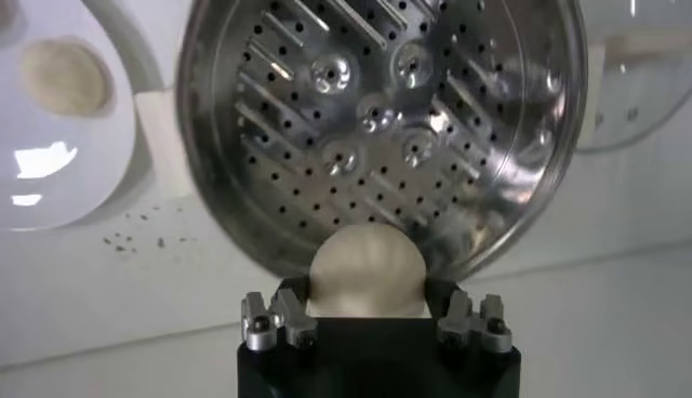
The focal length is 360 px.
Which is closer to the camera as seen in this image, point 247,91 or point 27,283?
point 247,91

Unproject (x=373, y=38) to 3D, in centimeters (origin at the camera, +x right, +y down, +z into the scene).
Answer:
(1.9, -13.2, 28.7)

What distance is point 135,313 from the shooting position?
518 millimetres

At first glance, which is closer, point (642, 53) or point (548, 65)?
point (548, 65)

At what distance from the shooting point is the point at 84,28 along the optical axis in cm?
37.9

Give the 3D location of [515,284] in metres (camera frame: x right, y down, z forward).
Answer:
(0.263, 0.134, 0.560)

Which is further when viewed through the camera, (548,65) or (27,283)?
(27,283)

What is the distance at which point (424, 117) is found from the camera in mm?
313

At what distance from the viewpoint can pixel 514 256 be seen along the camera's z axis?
0.561m

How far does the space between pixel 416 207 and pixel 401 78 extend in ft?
0.385

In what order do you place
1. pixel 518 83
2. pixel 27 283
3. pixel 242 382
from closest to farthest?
pixel 242 382
pixel 518 83
pixel 27 283

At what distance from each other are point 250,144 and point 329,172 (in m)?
0.072

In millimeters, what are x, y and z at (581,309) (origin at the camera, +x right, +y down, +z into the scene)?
(326, 154, 495)

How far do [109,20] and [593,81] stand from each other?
0.483 m

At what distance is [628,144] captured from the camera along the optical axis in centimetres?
51.1

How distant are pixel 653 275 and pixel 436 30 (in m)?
0.540

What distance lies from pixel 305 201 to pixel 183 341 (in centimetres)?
35.2

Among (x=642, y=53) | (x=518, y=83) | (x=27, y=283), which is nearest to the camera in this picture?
(x=518, y=83)

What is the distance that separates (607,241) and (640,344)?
18.8cm

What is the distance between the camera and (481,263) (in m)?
0.294

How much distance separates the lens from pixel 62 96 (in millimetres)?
407

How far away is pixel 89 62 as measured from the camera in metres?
0.394

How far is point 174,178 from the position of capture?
259 millimetres
